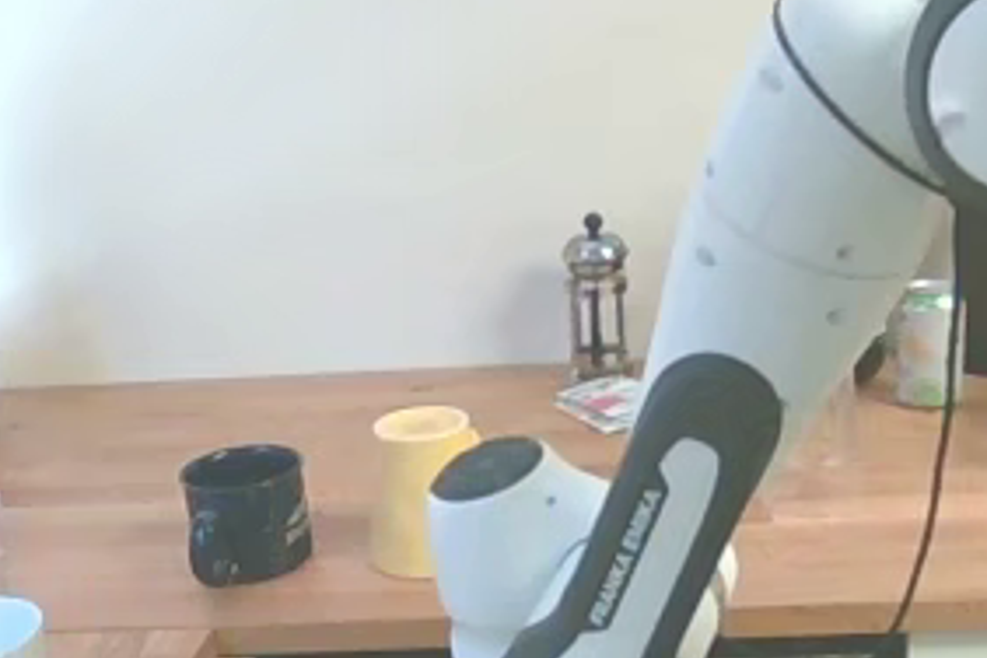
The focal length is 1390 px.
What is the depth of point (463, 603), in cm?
80.9
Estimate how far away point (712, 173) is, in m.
0.64
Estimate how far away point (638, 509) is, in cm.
66.6
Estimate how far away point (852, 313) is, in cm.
63.5
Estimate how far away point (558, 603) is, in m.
0.75
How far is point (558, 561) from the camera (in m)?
0.80
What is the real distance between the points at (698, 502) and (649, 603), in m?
0.06
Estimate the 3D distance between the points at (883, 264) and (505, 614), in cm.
30.3
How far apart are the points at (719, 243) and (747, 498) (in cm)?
11.9
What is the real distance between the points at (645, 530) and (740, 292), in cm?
12.1
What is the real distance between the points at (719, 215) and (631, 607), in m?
0.19
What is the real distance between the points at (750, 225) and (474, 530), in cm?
24.7
